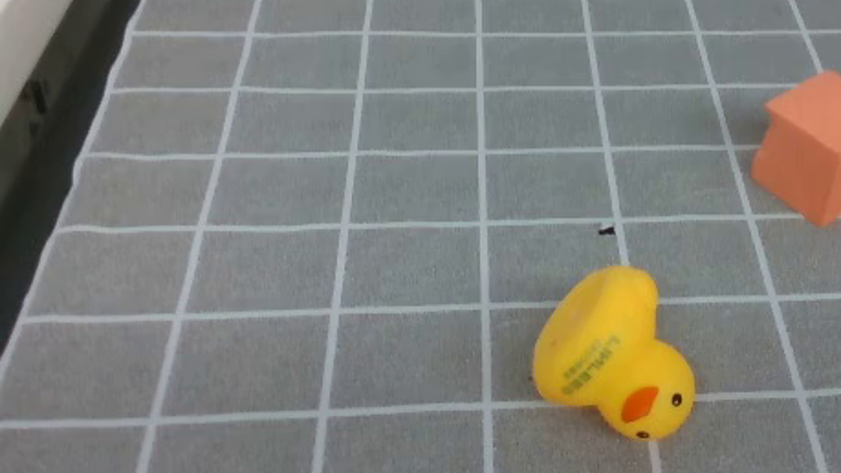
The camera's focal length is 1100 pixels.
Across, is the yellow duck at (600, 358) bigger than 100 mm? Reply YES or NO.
NO
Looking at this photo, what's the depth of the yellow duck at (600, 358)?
32.2 cm
